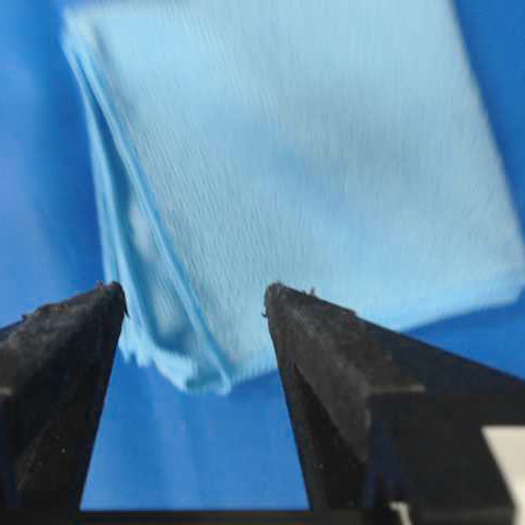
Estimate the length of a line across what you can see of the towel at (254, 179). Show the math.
True span ~ 15.3 cm
Endpoints: (98, 208), (491, 137)
Apparent span = sqrt((491 - 98)**2 + (208 - 137)**2) = 399 px
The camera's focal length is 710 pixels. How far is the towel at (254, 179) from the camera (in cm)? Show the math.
Distance from the camera = focal length * true span / apparent span = 710 * 15.3 / 399 = 27.2 cm
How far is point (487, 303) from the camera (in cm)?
26.4
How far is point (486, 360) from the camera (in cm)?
26.2
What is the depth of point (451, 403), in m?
0.09
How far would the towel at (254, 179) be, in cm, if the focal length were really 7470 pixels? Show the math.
Distance from the camera = focal length * true span / apparent span = 7470 * 15.3 / 399 = 286.4 cm
